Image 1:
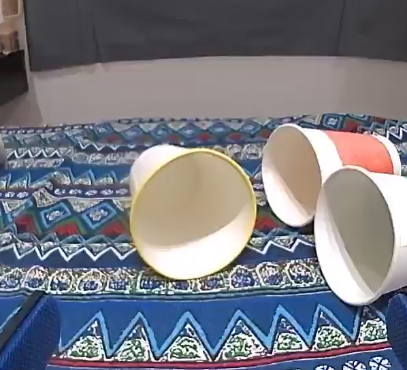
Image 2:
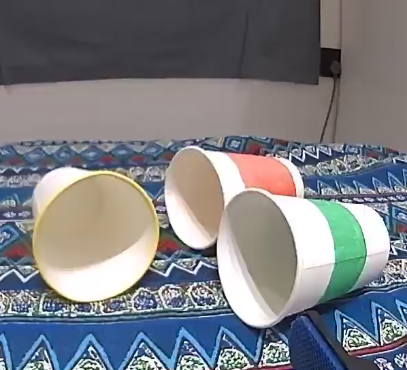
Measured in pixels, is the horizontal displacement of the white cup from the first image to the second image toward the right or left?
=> Left.
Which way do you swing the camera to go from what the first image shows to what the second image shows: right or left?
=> Right.
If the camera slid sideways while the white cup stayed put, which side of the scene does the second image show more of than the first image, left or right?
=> Right.
